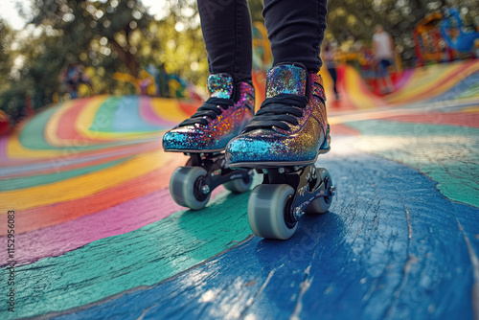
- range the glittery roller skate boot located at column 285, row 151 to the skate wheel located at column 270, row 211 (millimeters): 75
